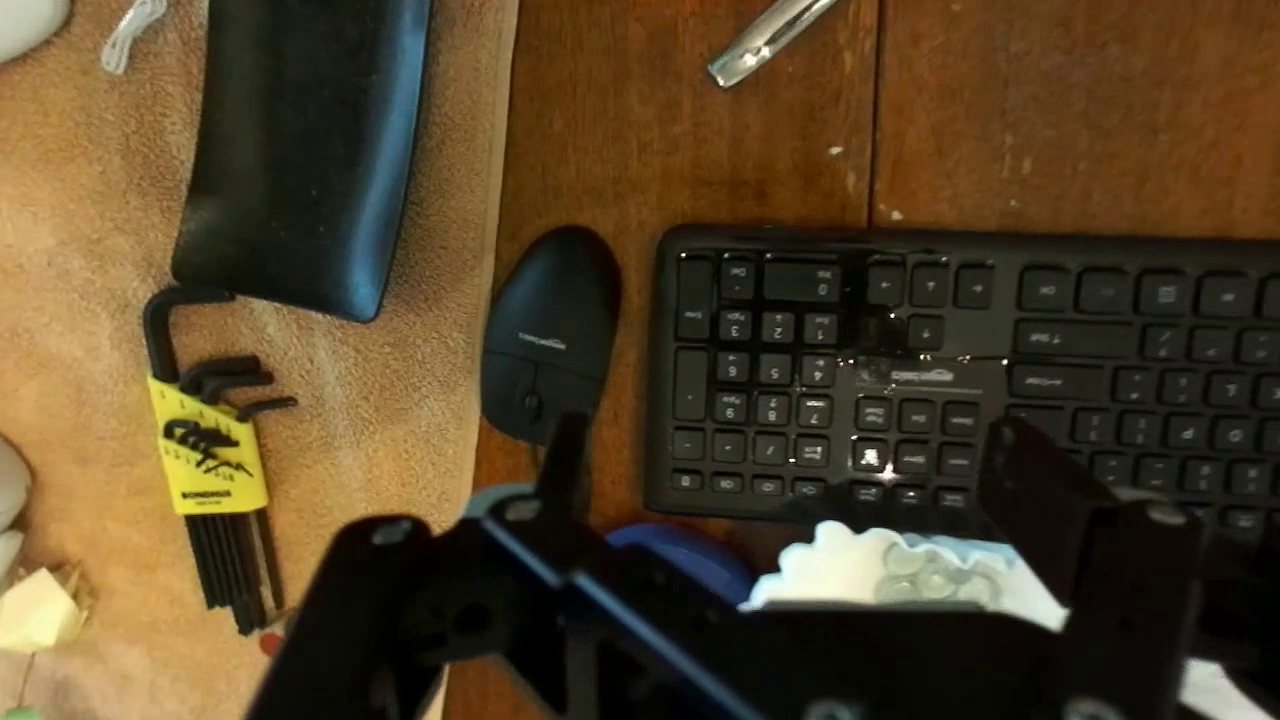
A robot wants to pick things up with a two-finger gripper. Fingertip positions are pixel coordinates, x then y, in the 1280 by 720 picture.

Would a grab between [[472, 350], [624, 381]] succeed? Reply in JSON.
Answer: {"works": true}

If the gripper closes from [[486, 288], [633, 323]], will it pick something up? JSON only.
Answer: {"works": true}

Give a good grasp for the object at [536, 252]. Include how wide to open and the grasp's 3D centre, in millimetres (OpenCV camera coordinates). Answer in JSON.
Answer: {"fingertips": [[470, 320], [637, 356]], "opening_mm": 83, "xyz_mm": [-44, -12, 352]}

